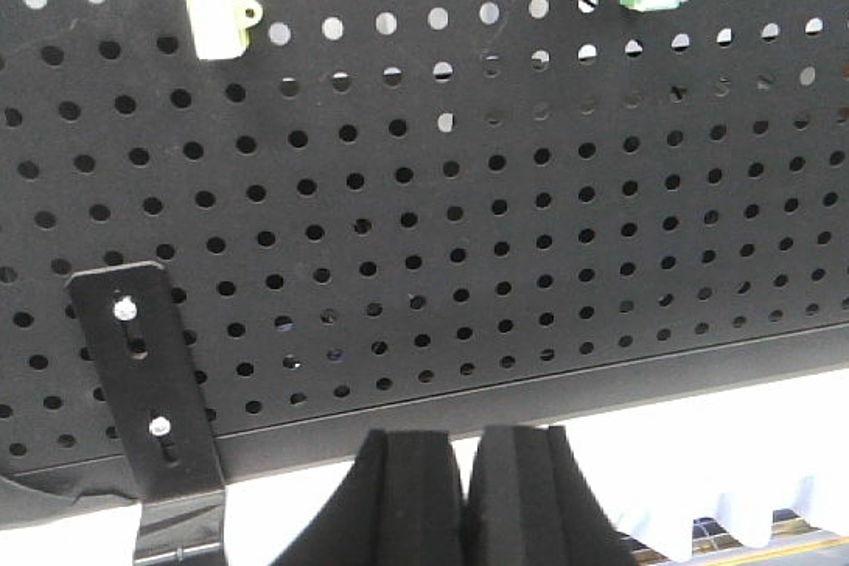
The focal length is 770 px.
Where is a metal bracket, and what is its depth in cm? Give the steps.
Location: (125, 307)
Edge pixels: (127, 455), (211, 435)
Size in pixels = sqrt((211 - 127)^2 + (455 - 435)^2) = 86 px
Actual size ≈ 3.0 cm
Distance = focal length * actual size / size in pixels = 770 * 3.0 / 86 = 26.9 cm
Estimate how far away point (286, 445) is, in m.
0.294
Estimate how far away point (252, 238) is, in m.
0.257
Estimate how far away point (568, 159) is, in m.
0.270
